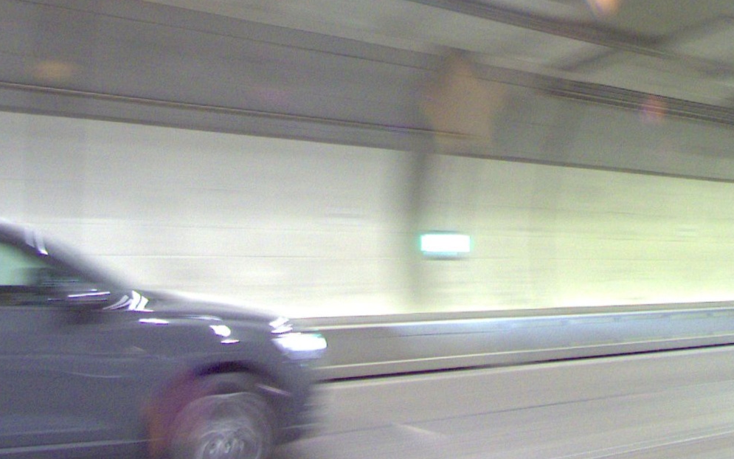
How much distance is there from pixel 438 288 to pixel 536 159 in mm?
3537

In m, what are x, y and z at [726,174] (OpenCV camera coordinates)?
(9.16, -1.33, 18.61)

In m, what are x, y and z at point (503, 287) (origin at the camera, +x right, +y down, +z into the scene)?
(2.81, 1.16, 14.95)

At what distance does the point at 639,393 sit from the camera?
7.33 m

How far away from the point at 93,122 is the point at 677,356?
29.3ft

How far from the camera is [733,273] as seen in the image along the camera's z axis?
1929 cm

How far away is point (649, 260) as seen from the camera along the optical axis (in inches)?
692

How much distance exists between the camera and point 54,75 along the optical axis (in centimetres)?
1024

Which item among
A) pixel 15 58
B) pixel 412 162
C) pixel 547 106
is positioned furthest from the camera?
pixel 547 106

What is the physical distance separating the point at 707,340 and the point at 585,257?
582 cm

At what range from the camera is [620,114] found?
1575cm

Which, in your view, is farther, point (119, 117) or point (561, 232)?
point (561, 232)

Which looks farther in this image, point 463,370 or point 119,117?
point 119,117

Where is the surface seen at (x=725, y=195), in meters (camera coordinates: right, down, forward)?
(9.28, -0.82, 18.89)

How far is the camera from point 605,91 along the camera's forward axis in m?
15.2

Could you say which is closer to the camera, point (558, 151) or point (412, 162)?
point (412, 162)

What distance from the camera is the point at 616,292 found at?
54.8ft

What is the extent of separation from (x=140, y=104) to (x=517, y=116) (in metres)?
7.31

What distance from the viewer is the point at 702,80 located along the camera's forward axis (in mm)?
15311

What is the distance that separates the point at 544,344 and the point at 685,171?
10.8 meters

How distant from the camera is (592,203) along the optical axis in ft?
54.0

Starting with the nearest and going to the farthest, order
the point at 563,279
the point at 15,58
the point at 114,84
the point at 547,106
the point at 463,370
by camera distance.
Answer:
the point at 463,370
the point at 15,58
the point at 114,84
the point at 547,106
the point at 563,279

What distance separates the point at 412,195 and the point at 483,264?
7.28 feet
